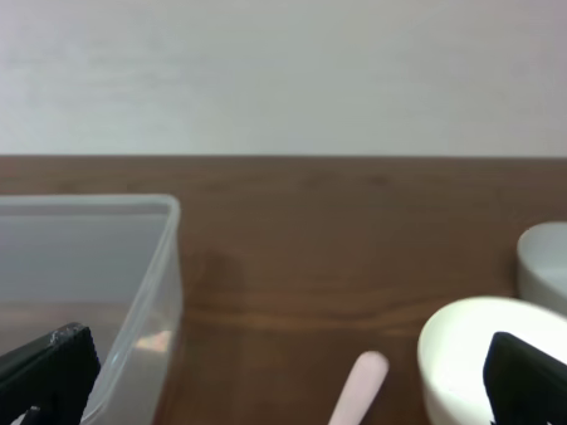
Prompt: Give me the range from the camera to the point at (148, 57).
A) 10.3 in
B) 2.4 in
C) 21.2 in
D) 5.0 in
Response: C

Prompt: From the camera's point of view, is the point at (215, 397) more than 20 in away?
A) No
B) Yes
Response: A

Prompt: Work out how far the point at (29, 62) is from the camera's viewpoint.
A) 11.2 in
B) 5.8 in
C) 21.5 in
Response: C

